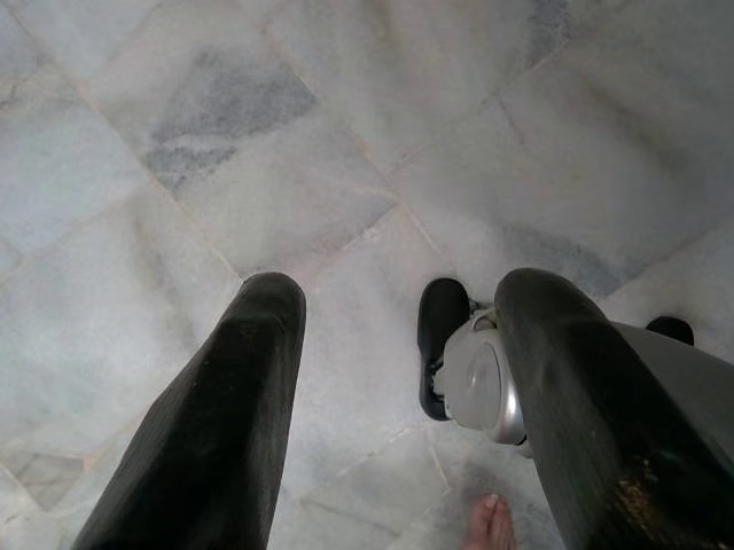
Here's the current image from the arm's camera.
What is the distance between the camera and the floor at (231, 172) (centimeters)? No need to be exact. 65 cm
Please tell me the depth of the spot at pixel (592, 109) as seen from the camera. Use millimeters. 628 mm
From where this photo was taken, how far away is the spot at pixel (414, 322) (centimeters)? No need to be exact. 65 cm
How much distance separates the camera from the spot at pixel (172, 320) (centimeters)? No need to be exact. 66 cm
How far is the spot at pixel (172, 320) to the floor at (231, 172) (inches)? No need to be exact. 9 in
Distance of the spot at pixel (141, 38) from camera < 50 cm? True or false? False
